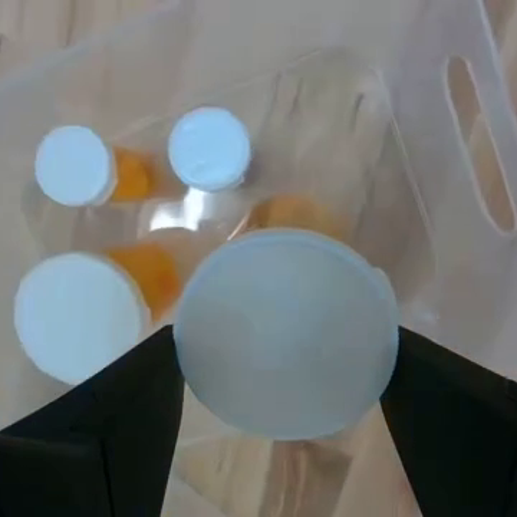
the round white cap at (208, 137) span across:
1 inch
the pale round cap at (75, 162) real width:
1 inch
